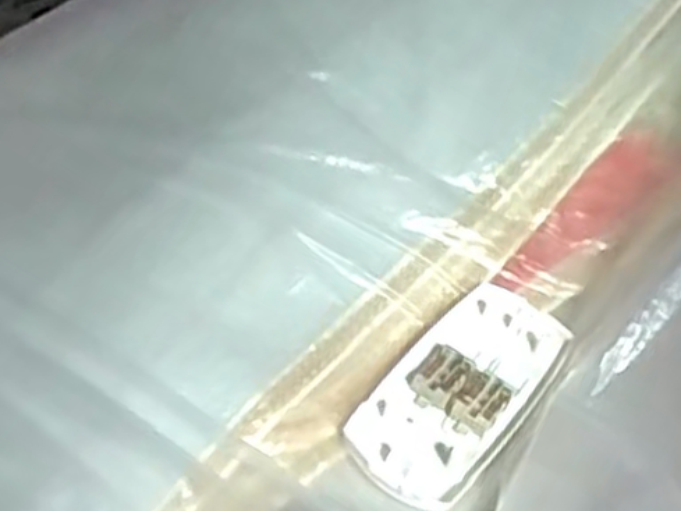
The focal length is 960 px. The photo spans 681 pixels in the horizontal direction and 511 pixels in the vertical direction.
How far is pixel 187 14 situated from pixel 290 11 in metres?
0.05

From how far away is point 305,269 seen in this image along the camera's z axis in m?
0.41

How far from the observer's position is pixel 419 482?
36.1 centimetres

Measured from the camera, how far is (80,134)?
437mm

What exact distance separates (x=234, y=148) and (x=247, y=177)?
17mm

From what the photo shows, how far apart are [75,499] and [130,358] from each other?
0.06 m

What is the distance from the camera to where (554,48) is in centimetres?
50.4

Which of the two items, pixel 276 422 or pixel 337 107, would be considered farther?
pixel 337 107

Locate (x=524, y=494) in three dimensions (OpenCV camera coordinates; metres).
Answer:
(0.068, 0.088, 0.352)

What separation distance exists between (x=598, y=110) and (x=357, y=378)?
20.3 centimetres

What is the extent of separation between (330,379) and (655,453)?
0.417ft

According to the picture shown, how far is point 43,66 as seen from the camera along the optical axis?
476 mm

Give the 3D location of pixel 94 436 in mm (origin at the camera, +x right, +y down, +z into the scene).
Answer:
(-88, 65, 352)

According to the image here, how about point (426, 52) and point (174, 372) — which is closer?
point (174, 372)

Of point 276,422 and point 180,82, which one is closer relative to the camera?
point 276,422

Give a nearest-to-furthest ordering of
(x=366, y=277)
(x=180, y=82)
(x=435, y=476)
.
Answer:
(x=435, y=476)
(x=366, y=277)
(x=180, y=82)

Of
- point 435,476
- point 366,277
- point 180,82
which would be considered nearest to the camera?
point 435,476

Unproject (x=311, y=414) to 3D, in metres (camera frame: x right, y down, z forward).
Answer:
(-0.011, 0.061, 0.375)

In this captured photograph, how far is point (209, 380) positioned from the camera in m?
0.37

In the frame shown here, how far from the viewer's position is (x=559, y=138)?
479mm

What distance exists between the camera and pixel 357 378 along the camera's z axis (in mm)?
392

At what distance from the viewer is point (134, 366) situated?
0.37 meters

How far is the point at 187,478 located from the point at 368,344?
9.4cm
